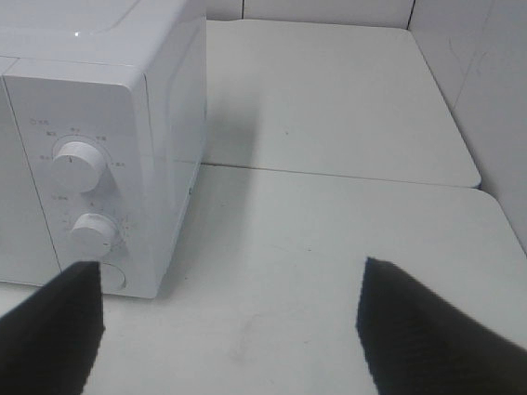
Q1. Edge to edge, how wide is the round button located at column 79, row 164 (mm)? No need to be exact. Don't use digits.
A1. thirty-four millimetres

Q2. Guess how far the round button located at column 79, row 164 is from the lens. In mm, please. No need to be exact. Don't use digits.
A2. three hundred forty-two millimetres

